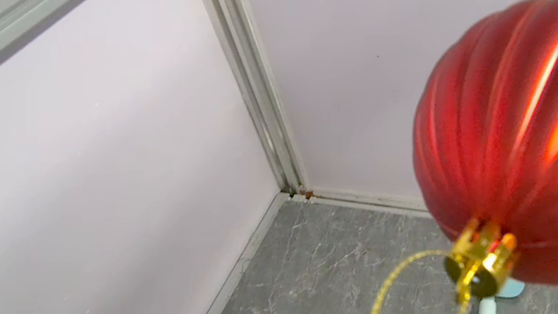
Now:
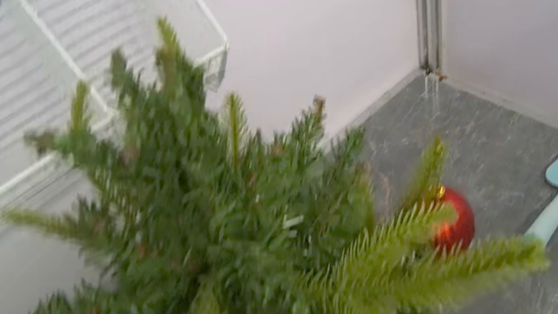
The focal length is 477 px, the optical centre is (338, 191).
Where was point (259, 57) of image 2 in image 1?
[75, 278]
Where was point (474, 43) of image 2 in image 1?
[331, 153]
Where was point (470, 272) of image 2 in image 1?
moved
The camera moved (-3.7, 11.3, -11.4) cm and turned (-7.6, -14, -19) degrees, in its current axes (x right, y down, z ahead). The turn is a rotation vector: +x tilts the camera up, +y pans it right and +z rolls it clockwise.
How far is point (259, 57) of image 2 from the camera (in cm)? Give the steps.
In image 1: (75, 278)
Lens distortion: small, but non-square pixels can throw off triangulation
Depth by eye ≈ 63.2 cm
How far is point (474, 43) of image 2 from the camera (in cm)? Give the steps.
In image 1: (331, 153)
Lens distortion: small, but non-square pixels can throw off triangulation
Depth by eye ≈ 78.8 cm
